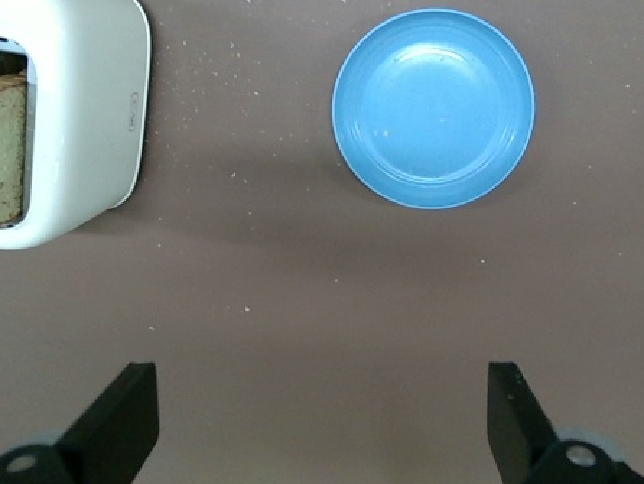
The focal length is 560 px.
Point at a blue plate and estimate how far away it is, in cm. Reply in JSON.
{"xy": [433, 97], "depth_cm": 56.5}
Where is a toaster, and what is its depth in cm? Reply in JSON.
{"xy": [64, 26], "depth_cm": 41.6}
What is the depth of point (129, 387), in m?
0.133
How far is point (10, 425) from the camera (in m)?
0.666
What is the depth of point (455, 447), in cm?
65.4
